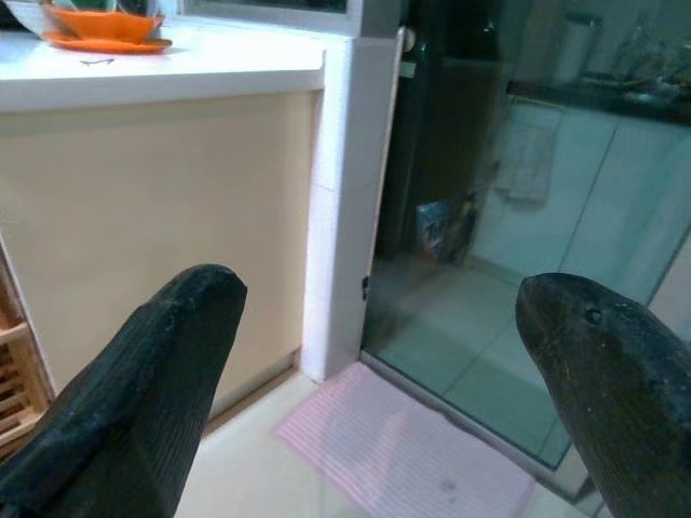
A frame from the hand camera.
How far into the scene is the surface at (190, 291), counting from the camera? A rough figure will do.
0.08 m
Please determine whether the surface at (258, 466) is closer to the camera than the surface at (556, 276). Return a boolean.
false
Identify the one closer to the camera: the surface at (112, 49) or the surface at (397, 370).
the surface at (112, 49)
